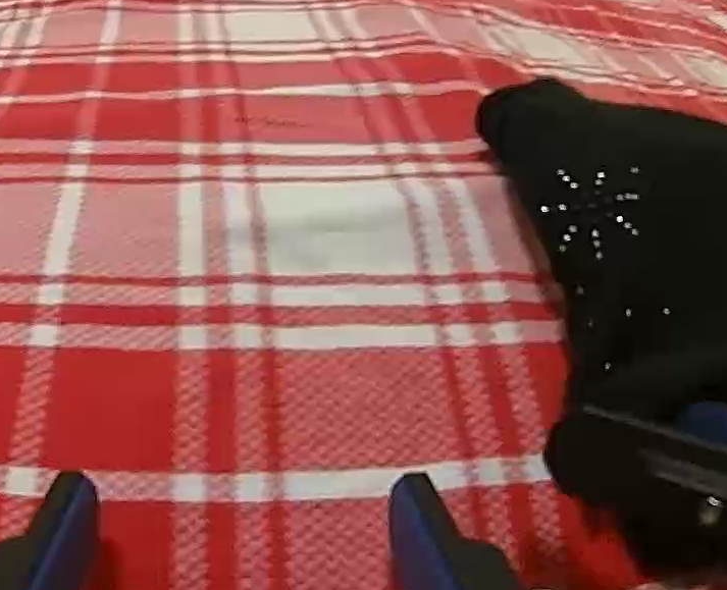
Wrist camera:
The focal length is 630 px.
viewer distance to the surface at <379, 514> (centimeters) = 13.4
further back: the surface at <5, 384> or the surface at <182, 51> = surface at <182, 51>
farther item, the surface at <482, 111> vs the surface at <188, 300> = surface at <482, 111>
est. distance the surface at <482, 111> to the surface at <379, 514> (centimeters) = 14.9
